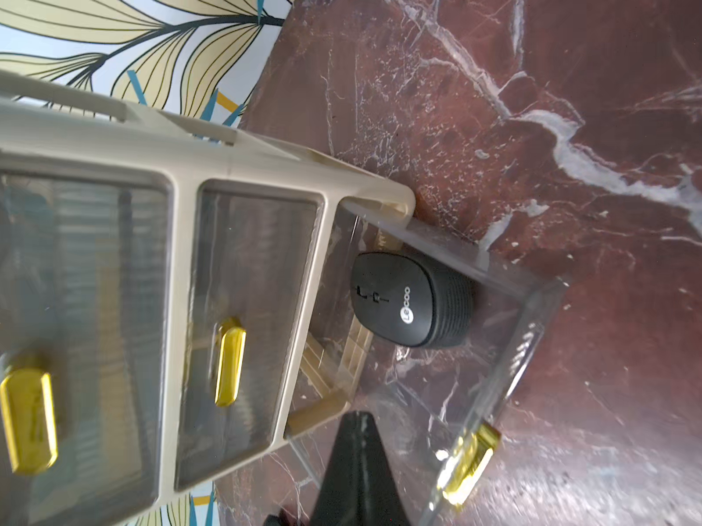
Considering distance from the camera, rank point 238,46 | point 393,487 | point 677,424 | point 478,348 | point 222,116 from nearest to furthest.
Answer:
1. point 393,487
2. point 677,424
3. point 478,348
4. point 238,46
5. point 222,116

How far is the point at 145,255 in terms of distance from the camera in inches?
4.84

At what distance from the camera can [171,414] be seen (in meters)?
0.156

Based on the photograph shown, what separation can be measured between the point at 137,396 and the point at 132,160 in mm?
103

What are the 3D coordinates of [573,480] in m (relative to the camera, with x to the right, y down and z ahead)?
(0.120, 0.109, 0.160)

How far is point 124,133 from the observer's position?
0.348 feet

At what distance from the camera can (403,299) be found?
0.594 feet

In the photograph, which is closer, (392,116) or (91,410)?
(91,410)

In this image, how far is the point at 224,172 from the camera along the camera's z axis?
128mm

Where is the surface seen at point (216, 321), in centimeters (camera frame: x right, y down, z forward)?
(-6.9, 2.8, 15.5)

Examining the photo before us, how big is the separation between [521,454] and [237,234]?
202 mm

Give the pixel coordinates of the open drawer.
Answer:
(528, 336)

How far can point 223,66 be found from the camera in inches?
16.96

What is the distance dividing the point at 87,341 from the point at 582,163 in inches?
9.49

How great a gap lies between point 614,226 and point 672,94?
5.6cm

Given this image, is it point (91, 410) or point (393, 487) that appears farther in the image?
point (91, 410)

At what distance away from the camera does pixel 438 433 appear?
0.727ft

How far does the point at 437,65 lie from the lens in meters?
0.209
